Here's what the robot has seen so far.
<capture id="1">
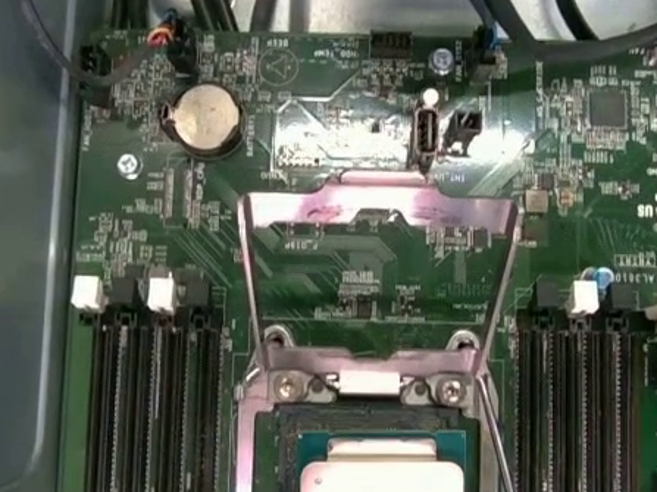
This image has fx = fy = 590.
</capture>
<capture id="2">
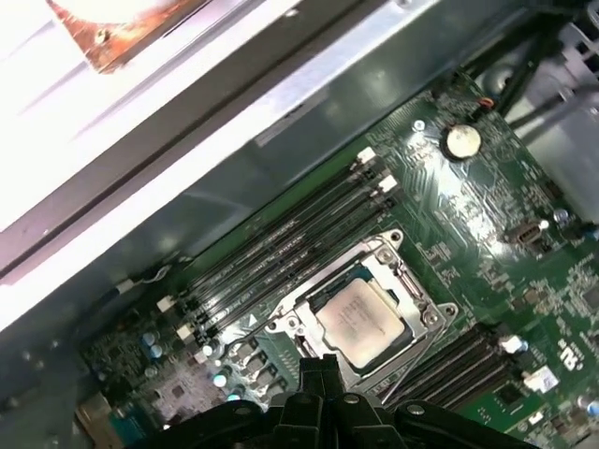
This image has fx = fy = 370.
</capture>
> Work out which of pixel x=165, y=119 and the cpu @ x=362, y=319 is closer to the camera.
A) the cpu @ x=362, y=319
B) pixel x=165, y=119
B
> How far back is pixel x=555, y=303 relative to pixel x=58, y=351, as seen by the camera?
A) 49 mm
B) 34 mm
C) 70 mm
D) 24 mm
B
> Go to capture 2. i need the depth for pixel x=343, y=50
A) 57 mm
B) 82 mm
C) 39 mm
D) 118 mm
B
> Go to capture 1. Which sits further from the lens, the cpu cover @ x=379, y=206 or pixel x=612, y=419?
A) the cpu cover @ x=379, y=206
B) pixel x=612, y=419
B
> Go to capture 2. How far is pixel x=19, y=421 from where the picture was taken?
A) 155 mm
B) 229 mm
A
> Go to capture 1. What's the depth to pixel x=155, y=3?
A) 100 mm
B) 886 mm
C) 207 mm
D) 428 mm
C
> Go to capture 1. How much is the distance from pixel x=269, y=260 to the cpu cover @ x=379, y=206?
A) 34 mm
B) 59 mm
B
